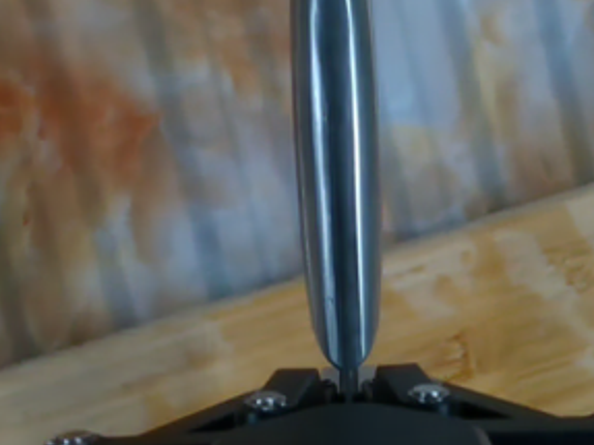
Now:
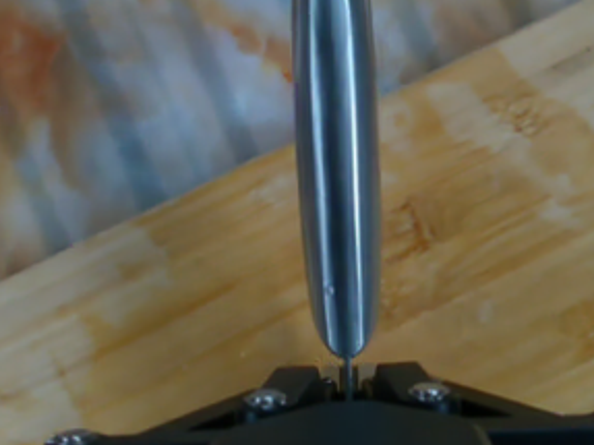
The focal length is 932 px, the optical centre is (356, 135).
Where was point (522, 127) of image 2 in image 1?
[574, 281]
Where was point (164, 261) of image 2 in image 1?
[231, 355]
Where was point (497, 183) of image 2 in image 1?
[543, 327]
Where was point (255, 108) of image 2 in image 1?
hidden
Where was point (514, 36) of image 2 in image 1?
[580, 194]
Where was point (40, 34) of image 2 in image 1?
[133, 110]
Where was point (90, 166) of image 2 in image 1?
[164, 245]
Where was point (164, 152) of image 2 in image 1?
[237, 242]
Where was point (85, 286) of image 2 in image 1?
[154, 368]
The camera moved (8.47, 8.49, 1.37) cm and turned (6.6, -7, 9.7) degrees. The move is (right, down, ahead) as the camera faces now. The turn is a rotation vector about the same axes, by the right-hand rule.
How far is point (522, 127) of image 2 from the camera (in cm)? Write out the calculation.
In image 1: (574, 281)
Lens distortion: small
With the camera's turn undone = (574, 281) rotated by (-6.6, 7, -9.7) degrees = (737, 349)
Disparity in y = 349 - 127 = 222 px
Pixels from centre = 349 - 135 = 214 px
Depth = (focal length * move down - pixels from centre * move ahead) / disparity = (932 * 8.49 - 214 * 1.37) / 222 = (7912.68 - 293.18) / 222 = 7619.5 / 222 = 34.3 cm
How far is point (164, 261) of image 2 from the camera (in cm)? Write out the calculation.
In image 1: (231, 355)
Lens distortion: small
With the camera's turn undone = (231, 355) rotated by (-6.6, 7, -9.7) degrees = (392, 479)
Disparity in x = 392 - 164 = 228 px
Pixels from centre = 392 - 356 = 36 px
Depth = (focal length * move right - pixels from centre * move ahead) / disparity = (932 * 8.47 - 36 * 1.37) / 228 = (7894.04 - 49.32) / 228 = 7844.72 / 228 = 34.4 cm
